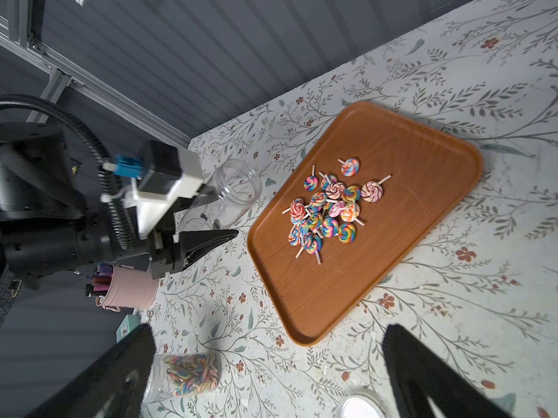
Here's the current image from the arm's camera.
Input: If the robot picked up the brown tray at pixel [432, 163], would it need to carry it left or right to reach the jar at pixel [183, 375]?
Output: Left
Input: If someone slid the jar over to the brown tray at pixel [432, 163], would it travel up or down in the frame?
Output: Up
